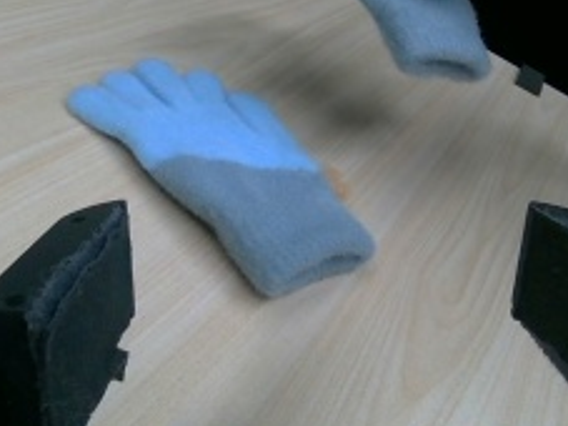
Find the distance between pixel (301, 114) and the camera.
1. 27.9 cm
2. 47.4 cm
1
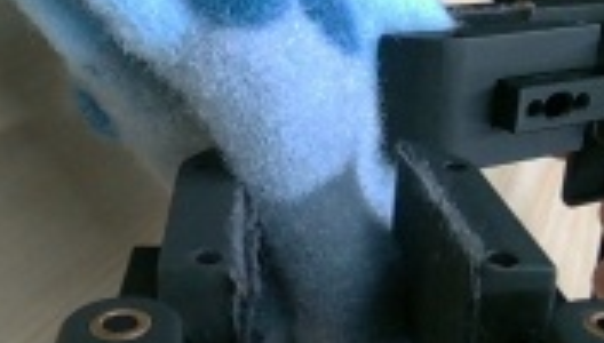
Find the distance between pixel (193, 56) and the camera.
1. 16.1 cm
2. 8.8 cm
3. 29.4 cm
2
